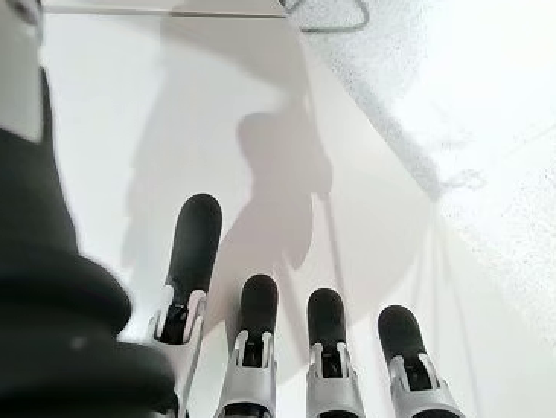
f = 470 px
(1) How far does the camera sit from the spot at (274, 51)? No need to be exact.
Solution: 40 centimeters.
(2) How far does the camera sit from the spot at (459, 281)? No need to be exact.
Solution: 44 centimeters.
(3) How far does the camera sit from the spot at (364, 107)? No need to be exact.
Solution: 64 centimeters.
